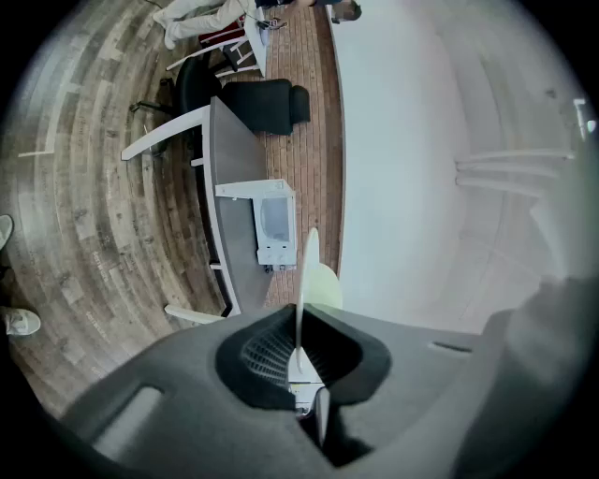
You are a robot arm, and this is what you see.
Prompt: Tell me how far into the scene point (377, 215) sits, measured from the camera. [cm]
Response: 118.1cm

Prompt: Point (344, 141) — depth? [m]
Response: 1.005m

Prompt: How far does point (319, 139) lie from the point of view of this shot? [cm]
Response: 109.7cm

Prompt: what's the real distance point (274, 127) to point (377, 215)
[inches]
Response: 45.2in

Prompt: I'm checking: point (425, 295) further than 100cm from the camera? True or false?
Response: true

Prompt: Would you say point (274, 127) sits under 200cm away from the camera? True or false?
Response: true

